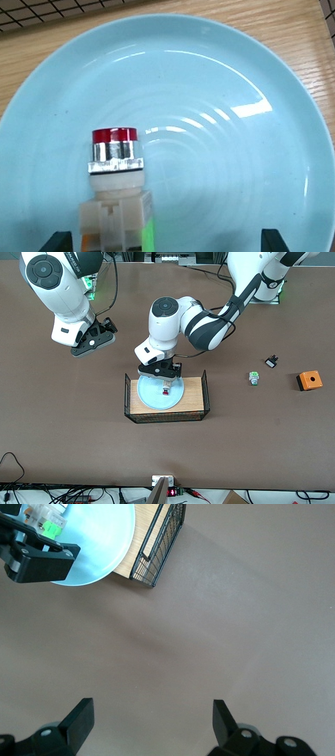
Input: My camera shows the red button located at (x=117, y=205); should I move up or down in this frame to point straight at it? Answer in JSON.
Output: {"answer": "up"}
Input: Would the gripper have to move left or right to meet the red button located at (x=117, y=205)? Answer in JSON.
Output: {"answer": "left"}
